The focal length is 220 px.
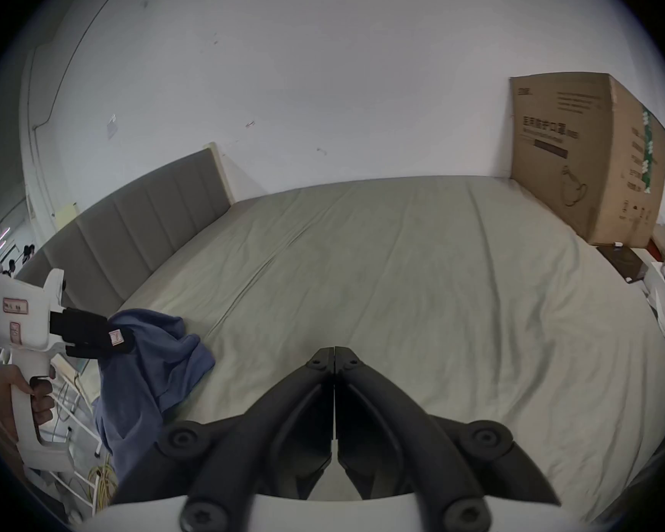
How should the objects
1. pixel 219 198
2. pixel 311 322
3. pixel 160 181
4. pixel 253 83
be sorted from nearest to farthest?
1. pixel 311 322
2. pixel 160 181
3. pixel 253 83
4. pixel 219 198

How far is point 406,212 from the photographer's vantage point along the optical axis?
59.5 centimetres

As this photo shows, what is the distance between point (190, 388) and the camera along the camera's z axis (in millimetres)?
266

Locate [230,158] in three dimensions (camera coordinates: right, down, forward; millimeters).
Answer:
(-551, -576, 1001)

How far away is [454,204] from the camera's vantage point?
0.588m

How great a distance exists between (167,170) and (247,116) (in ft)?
1.506

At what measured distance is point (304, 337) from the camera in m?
0.326

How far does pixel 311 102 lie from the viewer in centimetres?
77.3

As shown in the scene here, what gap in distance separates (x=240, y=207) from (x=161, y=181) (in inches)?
16.45

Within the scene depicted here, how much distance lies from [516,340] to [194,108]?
1535mm

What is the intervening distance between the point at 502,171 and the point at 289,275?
1.054m

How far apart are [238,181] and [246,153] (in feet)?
0.584

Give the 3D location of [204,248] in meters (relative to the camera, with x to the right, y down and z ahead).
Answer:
(-0.464, -0.061, 0.696)

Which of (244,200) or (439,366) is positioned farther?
(244,200)

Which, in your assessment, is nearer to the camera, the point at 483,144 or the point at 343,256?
the point at 343,256

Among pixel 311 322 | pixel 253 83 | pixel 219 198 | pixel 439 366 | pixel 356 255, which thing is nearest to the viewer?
pixel 439 366

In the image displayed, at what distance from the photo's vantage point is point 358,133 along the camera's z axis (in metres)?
0.831

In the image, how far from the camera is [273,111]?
81.9 cm

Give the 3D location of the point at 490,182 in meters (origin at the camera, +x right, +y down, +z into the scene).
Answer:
(0.658, -0.343, 0.705)

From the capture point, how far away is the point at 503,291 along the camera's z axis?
301 millimetres

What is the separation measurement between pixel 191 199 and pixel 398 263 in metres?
0.933

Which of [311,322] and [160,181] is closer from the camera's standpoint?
[311,322]

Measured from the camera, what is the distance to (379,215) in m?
0.609
